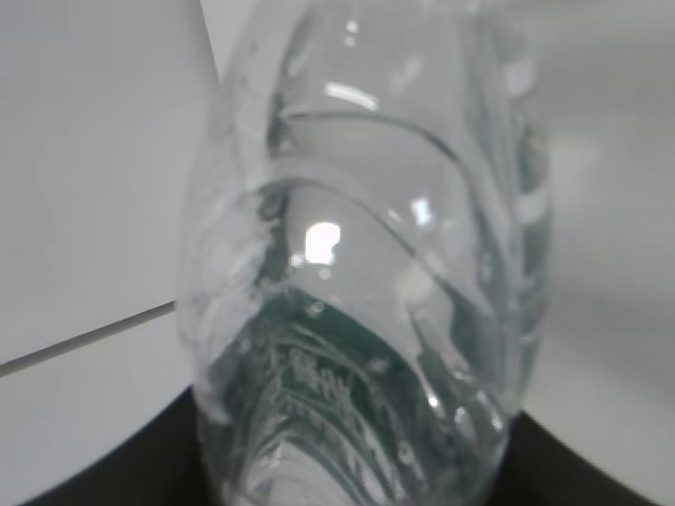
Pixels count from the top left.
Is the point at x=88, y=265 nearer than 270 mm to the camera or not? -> No.
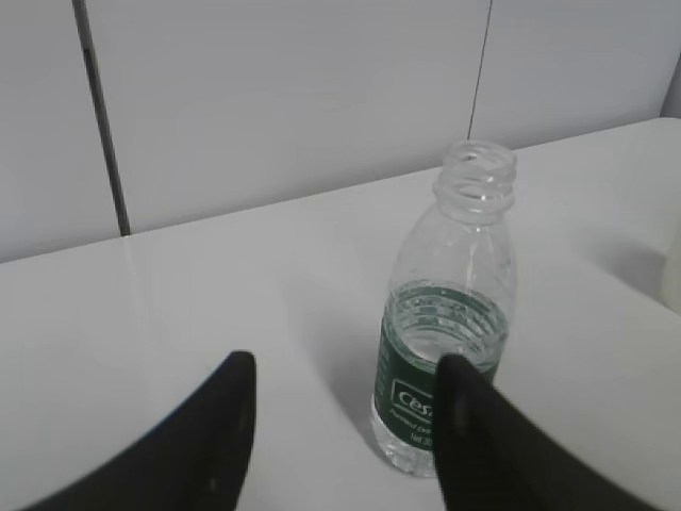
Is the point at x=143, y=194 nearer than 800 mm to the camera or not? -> Yes.
